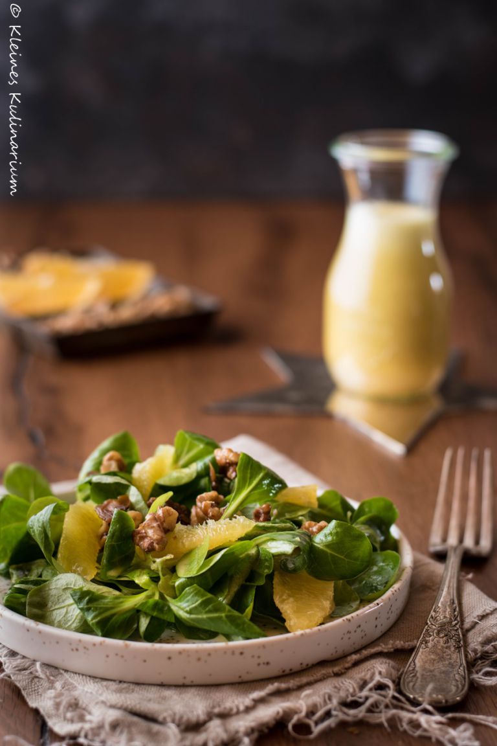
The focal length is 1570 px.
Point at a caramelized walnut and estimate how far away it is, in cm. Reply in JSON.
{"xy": [156, 530], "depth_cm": 58.2}
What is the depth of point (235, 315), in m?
1.153
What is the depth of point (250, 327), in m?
1.115
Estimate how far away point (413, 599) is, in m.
0.627
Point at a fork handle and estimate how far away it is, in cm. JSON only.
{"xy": [441, 647], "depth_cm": 58.1}
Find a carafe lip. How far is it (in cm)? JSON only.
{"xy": [393, 146], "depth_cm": 91.0}
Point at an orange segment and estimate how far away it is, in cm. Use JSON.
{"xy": [200, 533], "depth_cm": 58.8}
